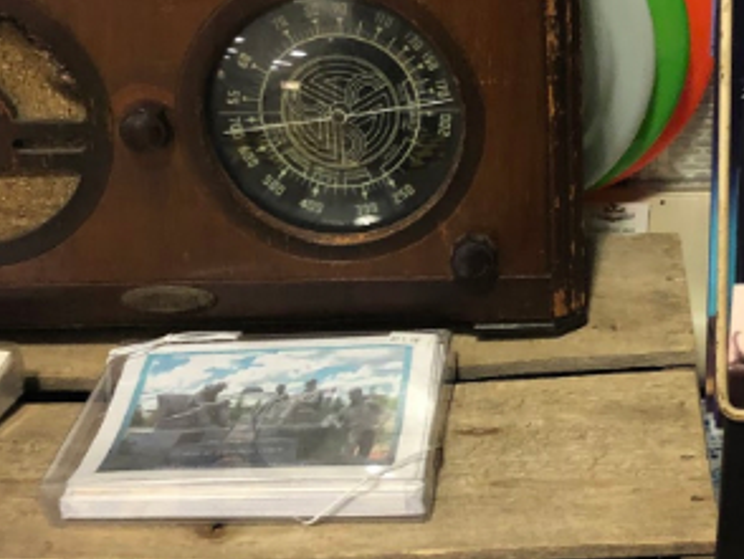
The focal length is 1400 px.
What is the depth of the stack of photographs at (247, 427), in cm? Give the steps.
Edges: (65, 442), (442, 432)
True size ≈ 20.1 cm
Size in pixels = sqrt((442 - 65)^2 + (442 - 432)^2) = 377 px
Depth = focal length * true size / size in pixels = 1400 * 20.1 / 377 = 74.6 cm
